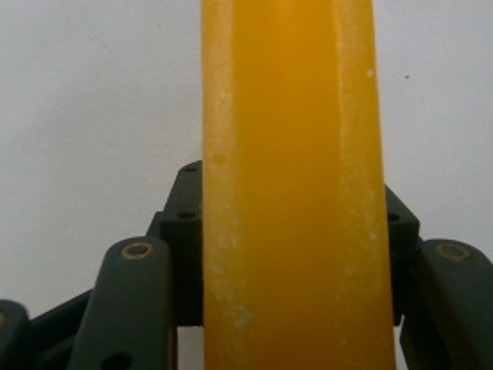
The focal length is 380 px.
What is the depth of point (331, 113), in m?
0.072
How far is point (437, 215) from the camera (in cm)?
13.0
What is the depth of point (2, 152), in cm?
12.7
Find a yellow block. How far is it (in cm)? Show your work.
Pixel: (298, 328)
Edges: (205, 201), (383, 200)
Apparent size = √((383 − 205)² + (201 − 200)²) = 178 px
Actual size ≈ 3.4 cm
Distance = focal length × actual size ÷ apparent size = 380 × 3.4 ÷ 178 = 7.3 cm
